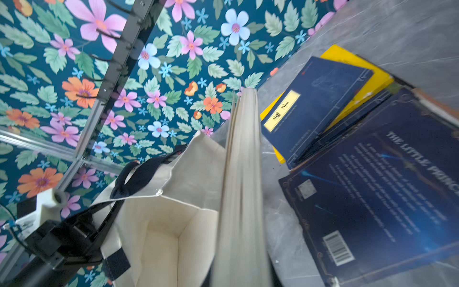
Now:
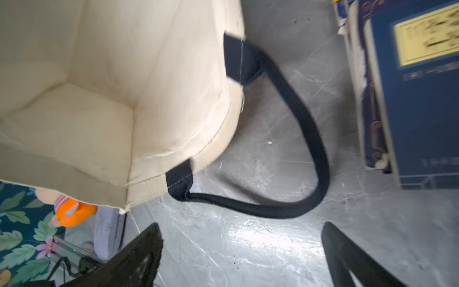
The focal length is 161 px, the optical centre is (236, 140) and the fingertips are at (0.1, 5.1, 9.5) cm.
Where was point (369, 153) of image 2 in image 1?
[324, 278]
